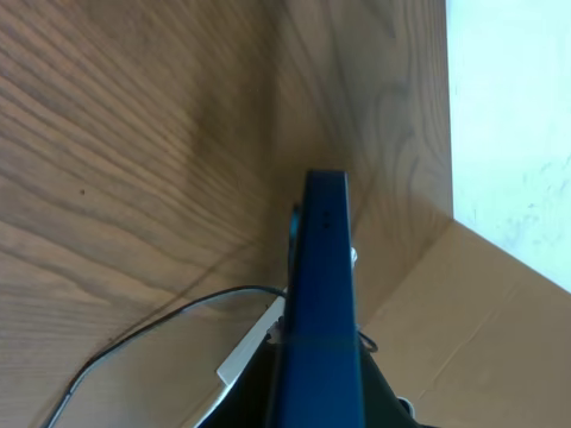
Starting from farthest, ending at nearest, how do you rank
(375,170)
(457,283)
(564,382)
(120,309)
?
(457,283), (564,382), (375,170), (120,309)

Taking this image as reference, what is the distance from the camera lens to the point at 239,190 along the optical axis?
285 millimetres

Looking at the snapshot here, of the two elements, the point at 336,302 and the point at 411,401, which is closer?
the point at 336,302

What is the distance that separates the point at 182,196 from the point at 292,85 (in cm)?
10.2

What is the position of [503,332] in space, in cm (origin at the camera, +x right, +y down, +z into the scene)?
(41.0, 22.2, 69.1)

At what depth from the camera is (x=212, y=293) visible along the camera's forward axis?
33.9 centimetres

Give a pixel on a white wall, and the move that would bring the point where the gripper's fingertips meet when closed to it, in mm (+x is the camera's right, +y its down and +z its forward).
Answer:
(562,131), offset (262, -114, 257)

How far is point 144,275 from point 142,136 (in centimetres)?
10.6

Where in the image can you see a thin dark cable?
(132, 335)

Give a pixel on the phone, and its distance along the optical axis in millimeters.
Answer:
(327, 262), 90 millimeters

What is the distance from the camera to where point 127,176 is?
216 millimetres

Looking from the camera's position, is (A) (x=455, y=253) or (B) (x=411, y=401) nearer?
(B) (x=411, y=401)

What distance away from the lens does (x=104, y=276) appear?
0.247m

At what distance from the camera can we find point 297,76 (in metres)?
0.256

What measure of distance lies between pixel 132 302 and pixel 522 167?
1.484 ft

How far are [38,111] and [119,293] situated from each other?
0.135 metres

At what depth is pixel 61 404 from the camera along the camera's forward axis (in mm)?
290

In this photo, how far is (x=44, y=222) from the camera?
201 millimetres

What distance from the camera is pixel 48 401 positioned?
27.9 centimetres

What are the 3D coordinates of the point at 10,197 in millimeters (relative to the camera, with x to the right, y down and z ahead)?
(-123, -7, 182)
